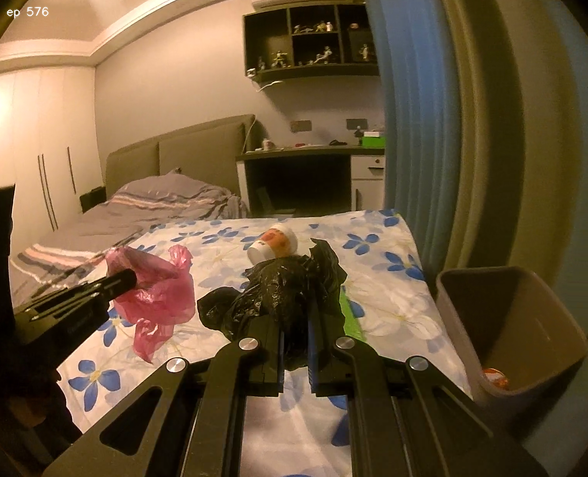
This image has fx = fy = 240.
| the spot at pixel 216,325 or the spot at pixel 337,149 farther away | the spot at pixel 337,149 |
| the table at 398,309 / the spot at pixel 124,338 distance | 0.416 meters |
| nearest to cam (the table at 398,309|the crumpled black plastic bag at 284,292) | the crumpled black plastic bag |
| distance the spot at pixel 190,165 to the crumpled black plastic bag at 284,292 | 1.960 meters |
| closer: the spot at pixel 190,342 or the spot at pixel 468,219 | the spot at pixel 190,342 |
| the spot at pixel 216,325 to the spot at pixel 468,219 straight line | 0.492 meters |
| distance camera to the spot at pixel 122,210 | 1.484 meters |
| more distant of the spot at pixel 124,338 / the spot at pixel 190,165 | the spot at pixel 190,165 |
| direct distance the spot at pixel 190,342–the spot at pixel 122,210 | 1.727 meters |
